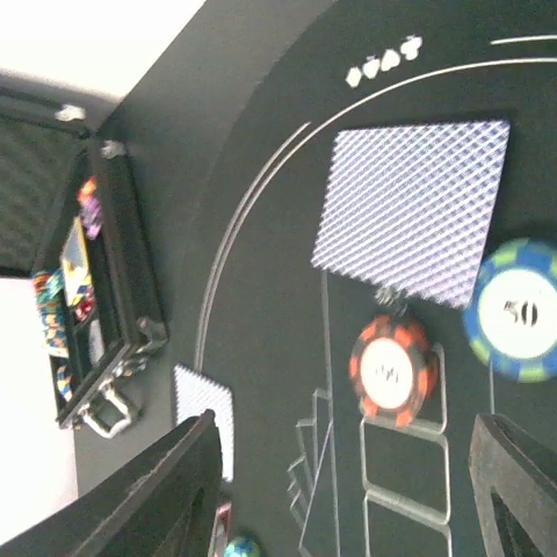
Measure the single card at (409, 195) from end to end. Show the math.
Real size ≈ 6.5 cm
Edges: (391, 286), (424, 124)
Apparent size = sqrt((424 - 391)^2 + (286 - 124)^2) = 165 px
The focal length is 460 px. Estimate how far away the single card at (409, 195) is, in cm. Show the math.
Depth = focal length * real size / apparent size = 460 * 6.5 / 165 = 18.1 cm
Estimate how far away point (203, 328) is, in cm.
32.2
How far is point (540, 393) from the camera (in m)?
0.147
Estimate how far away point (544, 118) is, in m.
0.142
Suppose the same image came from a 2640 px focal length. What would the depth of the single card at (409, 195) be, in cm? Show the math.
Depth = focal length * real size / apparent size = 2640 * 6.5 / 165 = 104.0 cm
